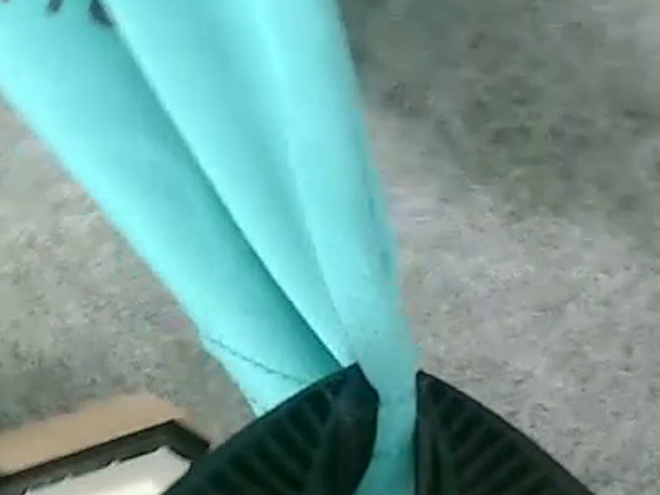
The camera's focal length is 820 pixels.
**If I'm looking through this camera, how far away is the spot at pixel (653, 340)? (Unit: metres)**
around 0.218 m

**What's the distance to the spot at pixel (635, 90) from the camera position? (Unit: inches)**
around 7.6 in

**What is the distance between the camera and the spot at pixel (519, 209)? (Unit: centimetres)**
around 20.9 cm

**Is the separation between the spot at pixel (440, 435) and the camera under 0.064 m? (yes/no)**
no

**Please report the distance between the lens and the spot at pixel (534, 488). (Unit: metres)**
around 0.101 m

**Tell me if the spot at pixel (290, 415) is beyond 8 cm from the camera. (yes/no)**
yes

